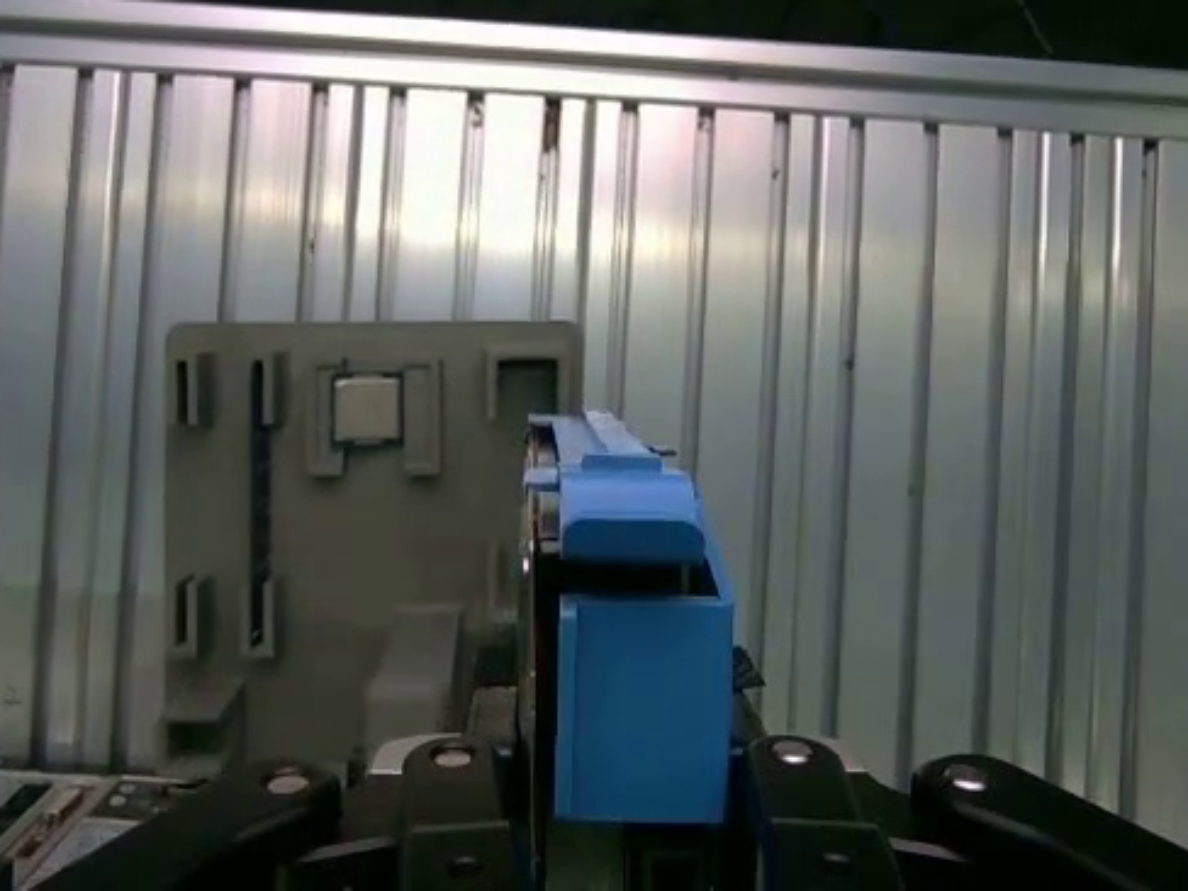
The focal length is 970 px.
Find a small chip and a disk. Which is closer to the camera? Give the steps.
Small chip: at (366, 412), depth ~ 47.3 cm
Disk: at (621, 626), depth ~ 11.2 cm
Comparison: 11.2 < 47.3
Answer: disk
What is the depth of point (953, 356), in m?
0.504
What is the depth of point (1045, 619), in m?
0.499
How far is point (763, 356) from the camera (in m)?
0.501
